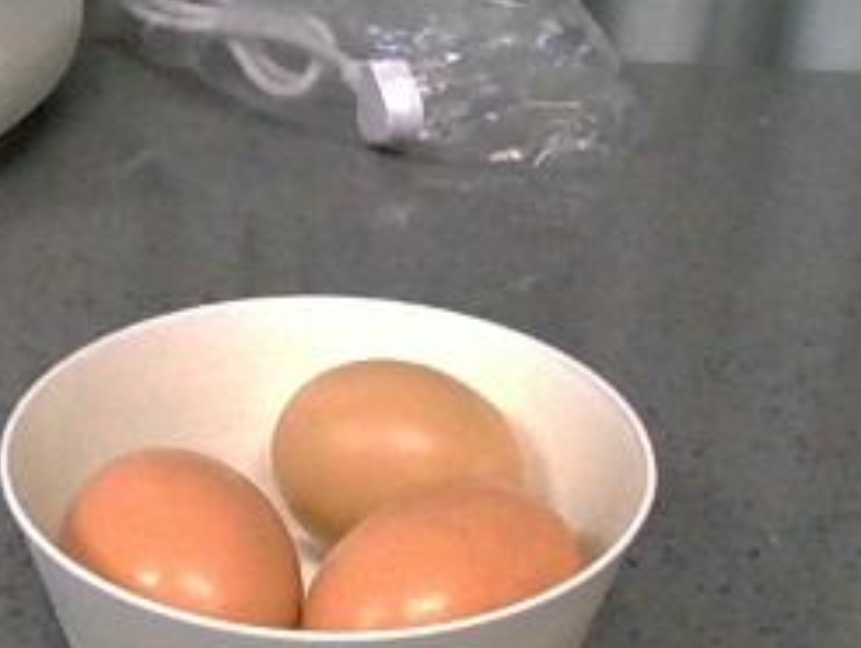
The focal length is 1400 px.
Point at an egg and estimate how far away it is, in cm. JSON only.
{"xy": [166, 520], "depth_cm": 24.2}
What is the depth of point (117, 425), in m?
0.283
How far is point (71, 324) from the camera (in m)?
0.400
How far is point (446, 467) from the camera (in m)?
0.268
